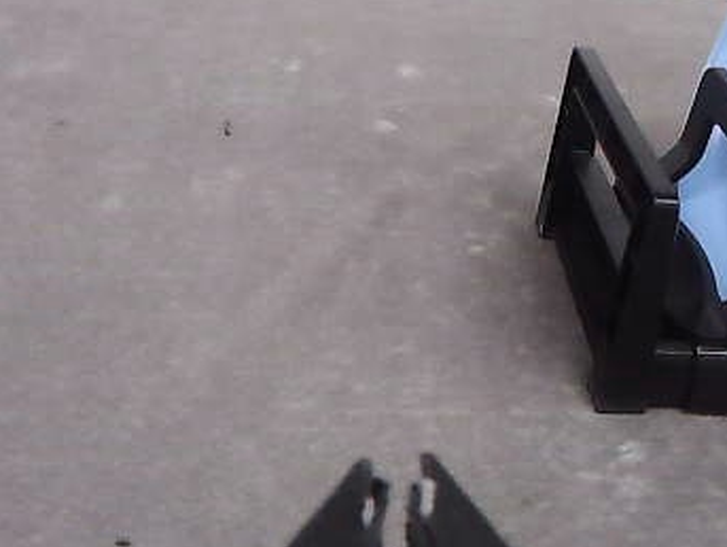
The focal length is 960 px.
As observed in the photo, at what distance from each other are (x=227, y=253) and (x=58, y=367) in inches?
3.39

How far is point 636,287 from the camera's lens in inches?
11.48

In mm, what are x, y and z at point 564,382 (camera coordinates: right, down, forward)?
(69, 37, 326)

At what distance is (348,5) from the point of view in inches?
25.18

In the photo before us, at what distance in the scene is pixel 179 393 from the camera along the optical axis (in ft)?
1.012

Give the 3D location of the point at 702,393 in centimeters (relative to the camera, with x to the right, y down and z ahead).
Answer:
(11.1, 3.9, 31.3)

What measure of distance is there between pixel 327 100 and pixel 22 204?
17.5 centimetres

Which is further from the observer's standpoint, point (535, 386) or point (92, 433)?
point (535, 386)

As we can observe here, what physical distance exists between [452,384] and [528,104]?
246 millimetres

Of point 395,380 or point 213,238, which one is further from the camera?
point 213,238

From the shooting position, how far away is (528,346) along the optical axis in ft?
1.124

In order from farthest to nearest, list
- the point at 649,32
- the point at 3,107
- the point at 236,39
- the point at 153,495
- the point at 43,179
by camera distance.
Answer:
the point at 649,32 > the point at 236,39 > the point at 3,107 > the point at 43,179 > the point at 153,495

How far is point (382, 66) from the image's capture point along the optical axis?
1.821 ft

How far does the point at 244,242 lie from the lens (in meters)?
0.385

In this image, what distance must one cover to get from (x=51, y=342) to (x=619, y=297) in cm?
18.7

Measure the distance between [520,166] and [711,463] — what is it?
19.9 cm

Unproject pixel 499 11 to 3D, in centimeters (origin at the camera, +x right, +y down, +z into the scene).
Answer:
(9.2, -17.8, 65.0)

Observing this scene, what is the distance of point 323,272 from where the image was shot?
1.218ft

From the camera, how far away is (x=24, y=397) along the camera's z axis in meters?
0.303

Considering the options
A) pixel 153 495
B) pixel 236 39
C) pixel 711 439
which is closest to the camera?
pixel 153 495

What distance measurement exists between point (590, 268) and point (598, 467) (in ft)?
0.273

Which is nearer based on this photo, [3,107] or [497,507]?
[497,507]

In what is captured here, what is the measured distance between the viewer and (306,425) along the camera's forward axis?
0.300 m
